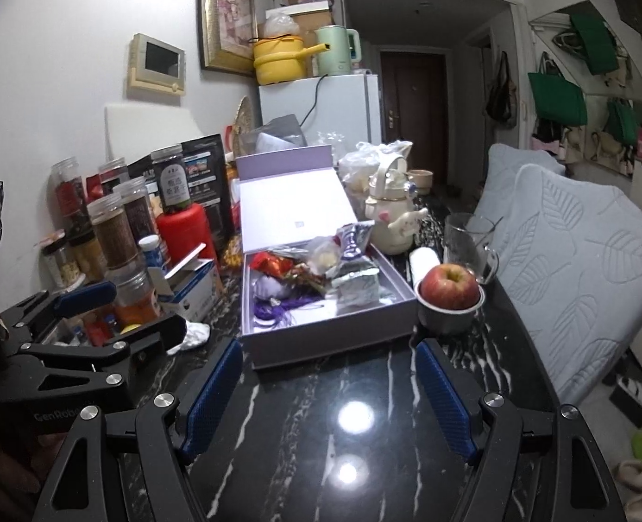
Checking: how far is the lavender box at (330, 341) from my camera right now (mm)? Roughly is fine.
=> Roughly 342 millimetres.
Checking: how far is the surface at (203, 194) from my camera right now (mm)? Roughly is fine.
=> Roughly 549 millimetres.
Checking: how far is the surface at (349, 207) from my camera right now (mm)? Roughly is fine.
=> Roughly 571 millimetres.
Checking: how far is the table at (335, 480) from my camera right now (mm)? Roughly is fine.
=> Roughly 204 millimetres.
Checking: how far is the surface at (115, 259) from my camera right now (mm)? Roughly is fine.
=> Roughly 344 millimetres.
